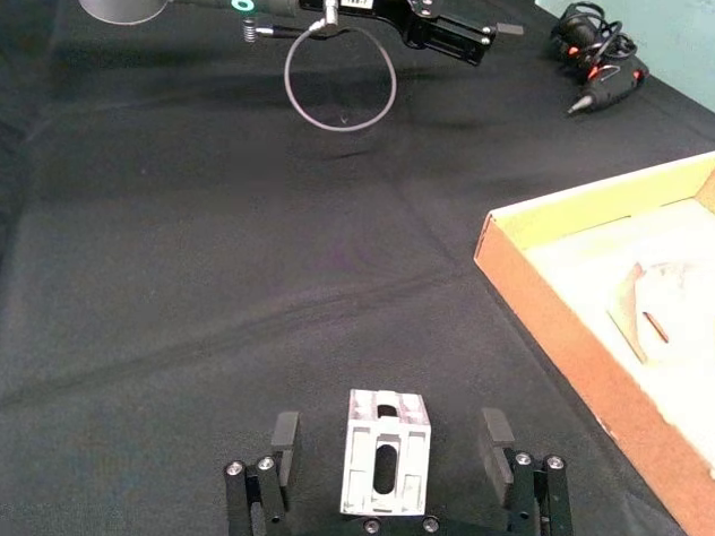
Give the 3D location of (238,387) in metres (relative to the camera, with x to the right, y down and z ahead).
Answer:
(-0.058, 0.058, 0.217)

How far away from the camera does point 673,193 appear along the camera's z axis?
0.322m

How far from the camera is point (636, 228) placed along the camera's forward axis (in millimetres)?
311

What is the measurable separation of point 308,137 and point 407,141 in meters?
0.082

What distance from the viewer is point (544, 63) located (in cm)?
48.3

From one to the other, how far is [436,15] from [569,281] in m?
0.188

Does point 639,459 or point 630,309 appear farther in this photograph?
point 630,309

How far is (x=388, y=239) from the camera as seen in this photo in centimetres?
29.1

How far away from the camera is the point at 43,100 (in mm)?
372

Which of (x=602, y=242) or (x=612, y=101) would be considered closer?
(x=602, y=242)

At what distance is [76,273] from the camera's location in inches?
10.08

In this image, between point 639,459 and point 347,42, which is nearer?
point 639,459

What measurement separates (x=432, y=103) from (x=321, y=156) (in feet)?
0.442

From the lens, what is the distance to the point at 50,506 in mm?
178

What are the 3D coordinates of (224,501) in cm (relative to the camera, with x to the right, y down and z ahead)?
(-5.5, 9.7, 18.4)

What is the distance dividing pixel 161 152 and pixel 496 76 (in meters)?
0.334

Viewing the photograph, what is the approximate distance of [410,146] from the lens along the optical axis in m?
0.363

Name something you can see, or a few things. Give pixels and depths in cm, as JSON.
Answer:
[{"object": "angle iron", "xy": [386, 472], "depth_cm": 18.5}]
